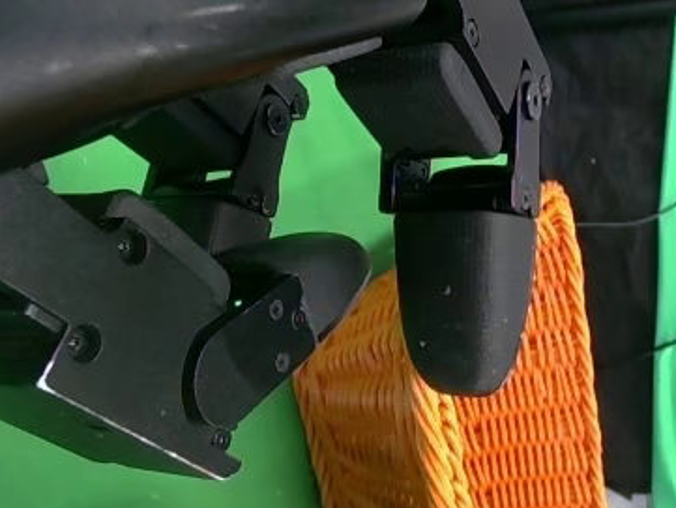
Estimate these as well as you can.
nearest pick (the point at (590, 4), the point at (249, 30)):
The point at (249, 30)
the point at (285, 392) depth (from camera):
0.324m
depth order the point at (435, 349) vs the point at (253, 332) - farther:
The point at (435, 349)
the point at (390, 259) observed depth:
0.395m
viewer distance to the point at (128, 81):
0.063m
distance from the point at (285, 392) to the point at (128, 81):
0.271m
